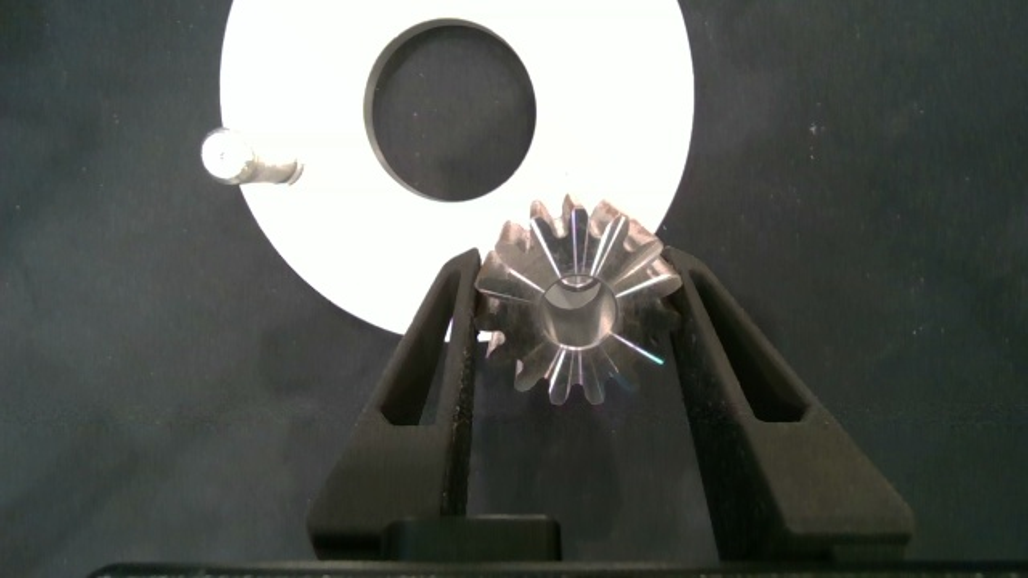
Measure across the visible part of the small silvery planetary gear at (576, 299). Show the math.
Actual span ≈ 3.8 cm
Opposite edges: (546, 381), (612, 207)
Apparent span = sqrt((612 - 546)^2 + (381 - 207)^2) = 186 px
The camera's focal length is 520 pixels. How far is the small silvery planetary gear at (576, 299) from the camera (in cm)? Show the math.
Depth = focal length * actual span / apparent span = 520 * 3.8 / 186 = 10.6 cm
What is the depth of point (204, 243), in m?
0.17
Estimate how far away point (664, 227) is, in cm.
16.0
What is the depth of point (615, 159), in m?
0.15
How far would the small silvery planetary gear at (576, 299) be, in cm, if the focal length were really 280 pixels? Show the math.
Depth = focal length * actual span / apparent span = 280 * 3.8 / 186 = 5.7 cm
